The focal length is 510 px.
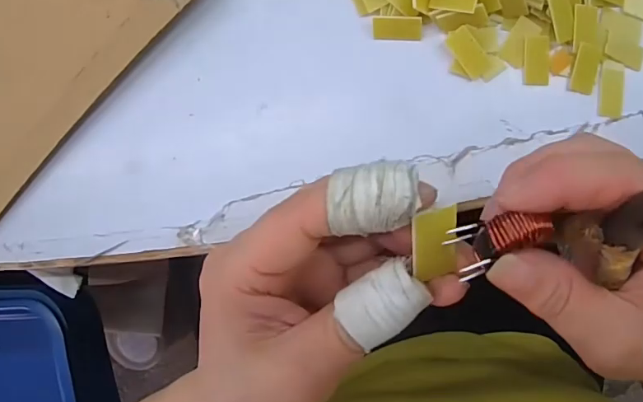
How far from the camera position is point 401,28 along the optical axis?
0.273 m

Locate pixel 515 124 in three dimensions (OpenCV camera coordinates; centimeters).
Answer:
(11.2, -4.1, 27.4)

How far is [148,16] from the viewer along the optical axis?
287 millimetres

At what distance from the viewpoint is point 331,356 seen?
0.165 m

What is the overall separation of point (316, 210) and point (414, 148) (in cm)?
14.3

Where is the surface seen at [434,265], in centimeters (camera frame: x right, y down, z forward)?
(3.7, 2.2, 16.4)

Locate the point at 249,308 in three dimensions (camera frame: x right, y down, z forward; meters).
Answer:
(-0.024, 0.037, 0.167)

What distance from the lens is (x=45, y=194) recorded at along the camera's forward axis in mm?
328

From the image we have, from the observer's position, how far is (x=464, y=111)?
0.277 metres

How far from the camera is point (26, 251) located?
337 mm

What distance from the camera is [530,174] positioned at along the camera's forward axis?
143mm

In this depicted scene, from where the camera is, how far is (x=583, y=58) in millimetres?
258

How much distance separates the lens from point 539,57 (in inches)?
10.40
